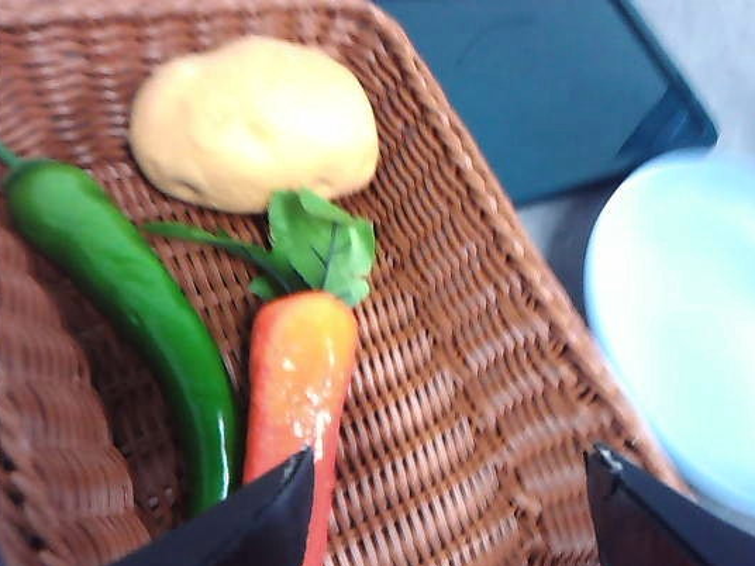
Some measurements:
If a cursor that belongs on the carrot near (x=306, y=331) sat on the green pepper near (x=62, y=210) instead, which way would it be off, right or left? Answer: left
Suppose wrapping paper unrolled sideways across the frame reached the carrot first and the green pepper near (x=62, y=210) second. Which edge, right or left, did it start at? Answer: right
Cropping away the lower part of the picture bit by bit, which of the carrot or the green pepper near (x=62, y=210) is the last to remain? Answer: the green pepper
